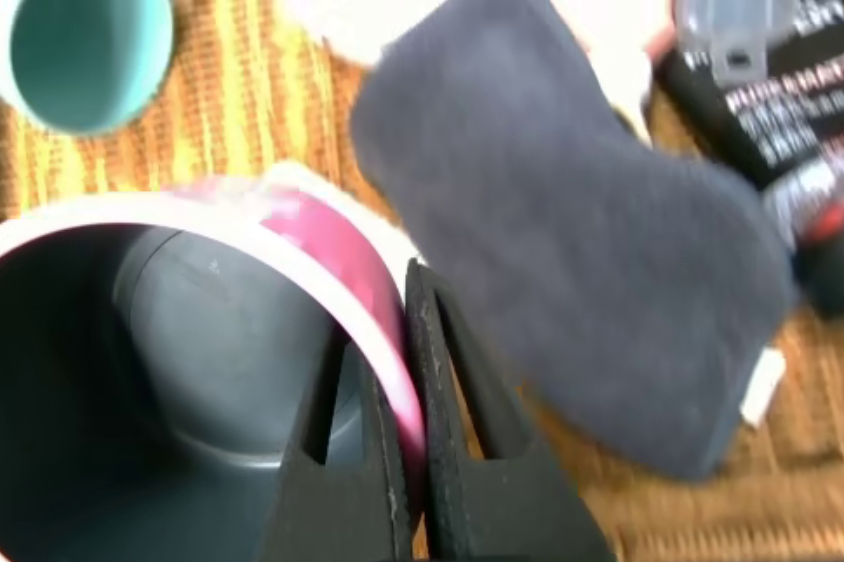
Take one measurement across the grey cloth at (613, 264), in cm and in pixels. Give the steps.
Actual span ≈ 16.1 cm
Endpoints: (384, 52), (745, 387)
Apparent span = √((745 - 384)² + (387 - 52)²) = 492 px
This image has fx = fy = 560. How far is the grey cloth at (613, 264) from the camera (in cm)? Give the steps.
Distance from the camera = focal length × actual span / apparent span = 560 × 16.1 / 492 = 18.3 cm
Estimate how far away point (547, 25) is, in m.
0.166
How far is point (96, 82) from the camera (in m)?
0.257
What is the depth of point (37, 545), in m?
0.089
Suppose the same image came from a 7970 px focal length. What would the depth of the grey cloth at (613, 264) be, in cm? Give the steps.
Distance from the camera = focal length × actual span / apparent span = 7970 × 16.1 / 492 = 260.8 cm
